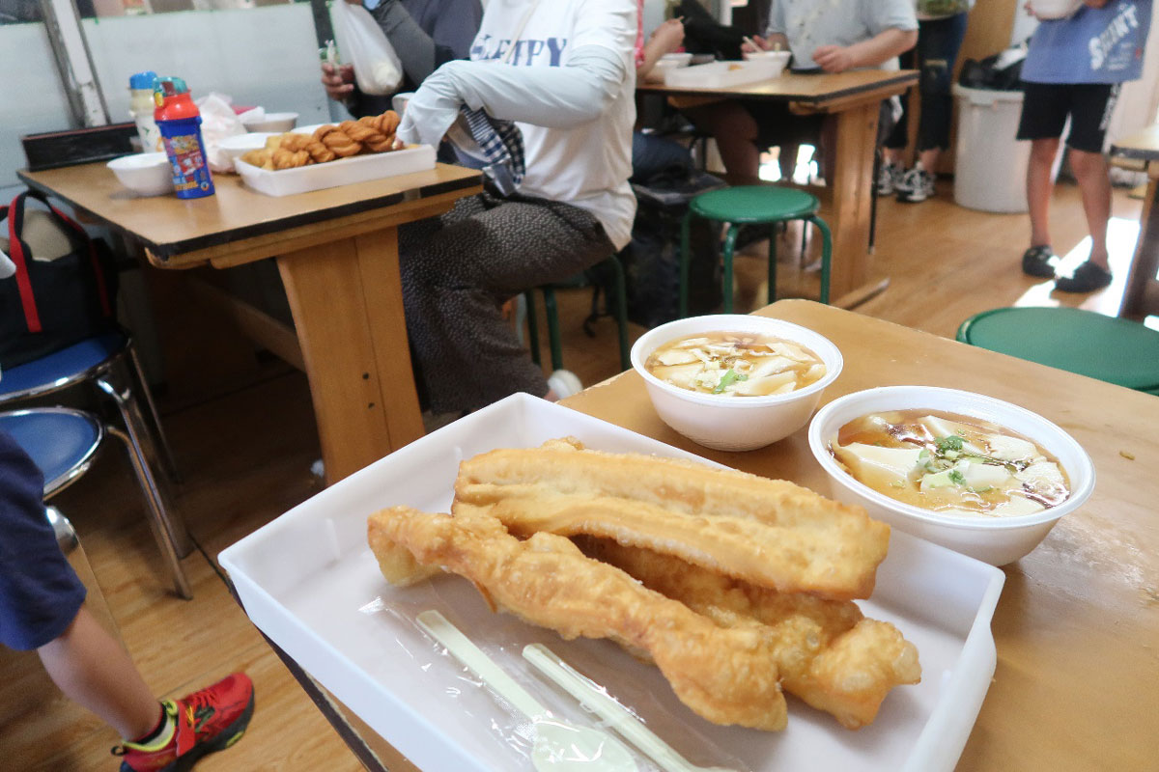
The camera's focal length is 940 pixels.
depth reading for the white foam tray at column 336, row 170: 1.43 meters
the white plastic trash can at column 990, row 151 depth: 3.47 meters
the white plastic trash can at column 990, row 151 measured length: 0.45 meters
